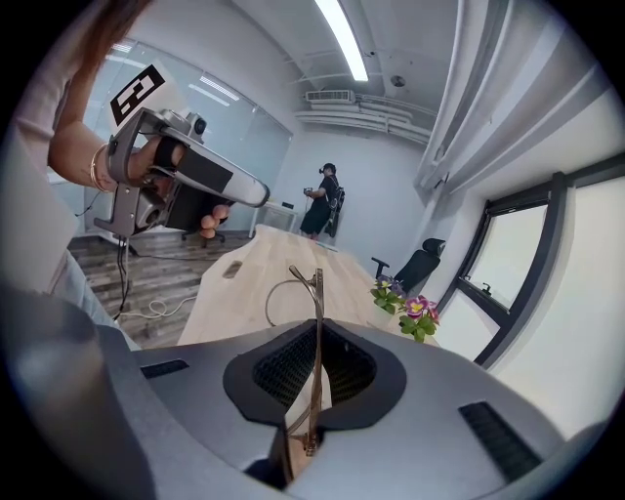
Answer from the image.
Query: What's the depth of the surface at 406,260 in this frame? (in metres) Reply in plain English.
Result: Somewhere near 1.87 m.
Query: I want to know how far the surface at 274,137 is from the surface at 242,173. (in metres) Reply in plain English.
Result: Approximately 3.43 m.
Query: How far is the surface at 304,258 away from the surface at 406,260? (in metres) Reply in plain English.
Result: Around 1.75 m, point to point.
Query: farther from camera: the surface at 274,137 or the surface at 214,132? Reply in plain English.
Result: The surface at 274,137 is farther.
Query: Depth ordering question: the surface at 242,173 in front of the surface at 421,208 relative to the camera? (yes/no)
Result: yes
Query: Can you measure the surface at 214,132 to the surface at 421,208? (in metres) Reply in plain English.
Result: My estimate is 3.52 m.
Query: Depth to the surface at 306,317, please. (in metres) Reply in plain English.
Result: It's about 0.33 m away.
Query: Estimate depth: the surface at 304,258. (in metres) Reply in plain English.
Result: It's roughly 0.70 m from the lens.
